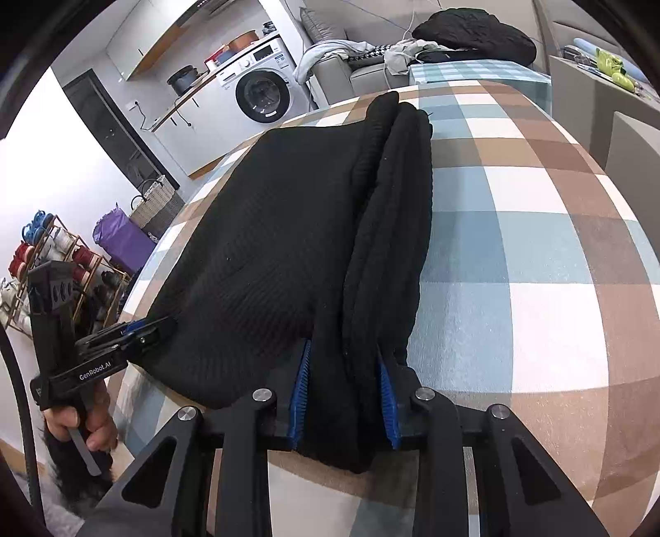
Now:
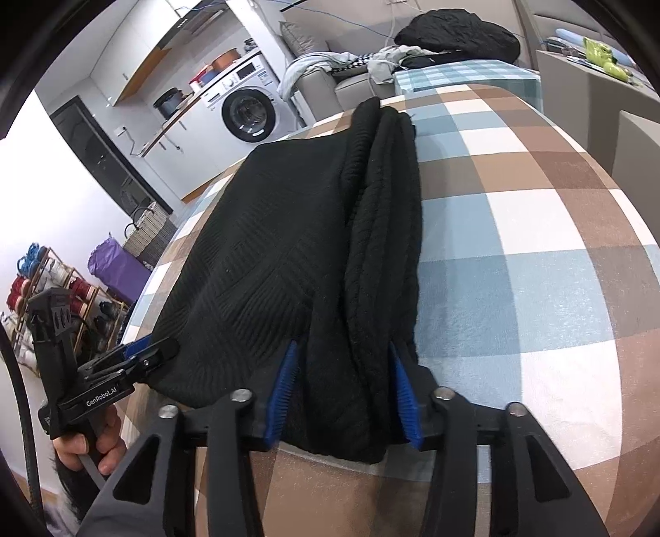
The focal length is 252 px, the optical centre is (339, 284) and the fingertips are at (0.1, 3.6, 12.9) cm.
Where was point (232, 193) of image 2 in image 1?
[239, 177]
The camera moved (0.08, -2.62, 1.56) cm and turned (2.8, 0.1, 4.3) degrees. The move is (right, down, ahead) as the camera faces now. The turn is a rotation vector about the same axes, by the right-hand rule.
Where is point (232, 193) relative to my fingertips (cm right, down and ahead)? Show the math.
In image 1: (239, 177)
Lens distortion: too large to triangulate
Depth ≈ 26.9 cm
Right of the camera ≈ -12.9 cm
Down from the camera ≈ -11.0 cm
From the fingertips = (right, down, depth) - fingertips = (-12.9, -11.0, 26.9) - (0.1, 3.6, 12.9) = (-13.0, -14.6, 14.0) cm
Between the fingers? no
